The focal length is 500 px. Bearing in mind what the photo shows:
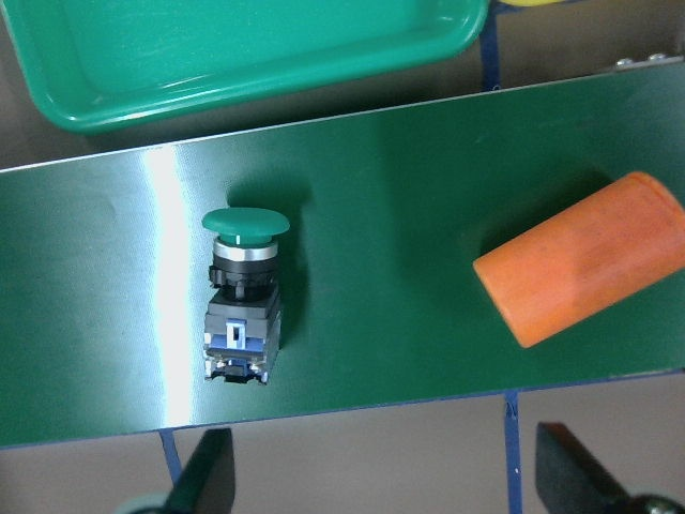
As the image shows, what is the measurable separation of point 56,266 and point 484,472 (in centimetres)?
30.7

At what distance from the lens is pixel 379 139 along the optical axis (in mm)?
230

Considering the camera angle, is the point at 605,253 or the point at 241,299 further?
the point at 241,299

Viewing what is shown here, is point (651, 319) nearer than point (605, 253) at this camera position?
No

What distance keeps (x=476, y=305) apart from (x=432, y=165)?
0.07 m

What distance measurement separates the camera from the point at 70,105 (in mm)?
276

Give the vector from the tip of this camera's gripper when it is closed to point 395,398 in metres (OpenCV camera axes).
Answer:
(0.015, 0.017, 0.103)

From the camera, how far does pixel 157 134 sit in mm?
298

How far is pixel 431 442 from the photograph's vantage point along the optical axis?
35.2cm

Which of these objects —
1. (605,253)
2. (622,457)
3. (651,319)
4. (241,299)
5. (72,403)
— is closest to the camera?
(605,253)

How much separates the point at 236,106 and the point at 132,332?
140 millimetres

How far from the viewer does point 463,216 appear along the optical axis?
0.782 ft

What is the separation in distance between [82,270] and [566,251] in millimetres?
229

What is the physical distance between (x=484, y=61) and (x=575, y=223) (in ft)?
0.41

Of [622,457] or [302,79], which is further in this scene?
[622,457]

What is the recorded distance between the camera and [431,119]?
227mm

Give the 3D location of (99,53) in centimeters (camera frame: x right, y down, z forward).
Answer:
(-14.1, -11.7, 28.5)

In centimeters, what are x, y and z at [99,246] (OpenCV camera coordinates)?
(-12.3, -0.5, 24.9)

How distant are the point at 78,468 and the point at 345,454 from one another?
19.8cm

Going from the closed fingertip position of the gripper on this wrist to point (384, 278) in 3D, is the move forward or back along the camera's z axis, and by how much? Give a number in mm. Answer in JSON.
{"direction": "forward", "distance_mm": 88}

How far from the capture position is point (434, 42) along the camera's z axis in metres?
0.26

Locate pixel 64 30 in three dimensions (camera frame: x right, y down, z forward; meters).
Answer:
(-0.158, -0.128, 0.280)

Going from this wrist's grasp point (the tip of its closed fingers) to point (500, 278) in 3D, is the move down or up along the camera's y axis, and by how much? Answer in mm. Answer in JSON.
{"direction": "up", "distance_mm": 48}

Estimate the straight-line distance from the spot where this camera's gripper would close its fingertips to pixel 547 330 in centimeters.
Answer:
9.2

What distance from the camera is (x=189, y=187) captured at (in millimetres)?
240

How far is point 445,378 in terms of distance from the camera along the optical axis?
260 millimetres

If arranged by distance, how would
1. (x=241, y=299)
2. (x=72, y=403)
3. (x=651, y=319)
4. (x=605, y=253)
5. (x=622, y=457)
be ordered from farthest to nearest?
(x=622, y=457) → (x=72, y=403) → (x=651, y=319) → (x=241, y=299) → (x=605, y=253)
